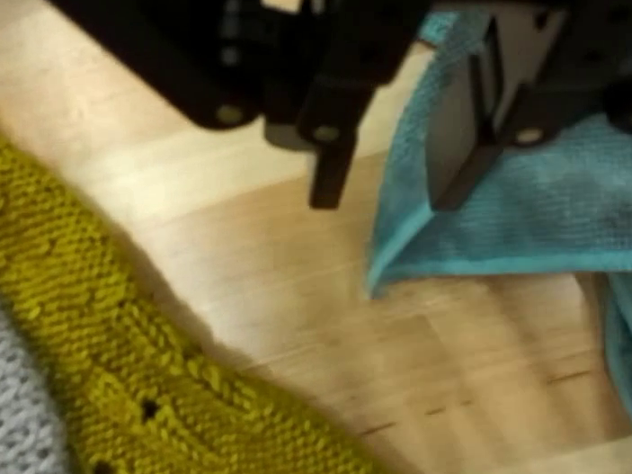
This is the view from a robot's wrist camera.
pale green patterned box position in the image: can't see any pale green patterned box
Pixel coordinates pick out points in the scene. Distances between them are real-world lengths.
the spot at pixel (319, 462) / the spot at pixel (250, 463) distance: 1.9 centimetres
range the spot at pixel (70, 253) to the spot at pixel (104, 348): 2.9 centimetres
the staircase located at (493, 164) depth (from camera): not found
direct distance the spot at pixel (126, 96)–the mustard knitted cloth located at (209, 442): 10.1 centimetres
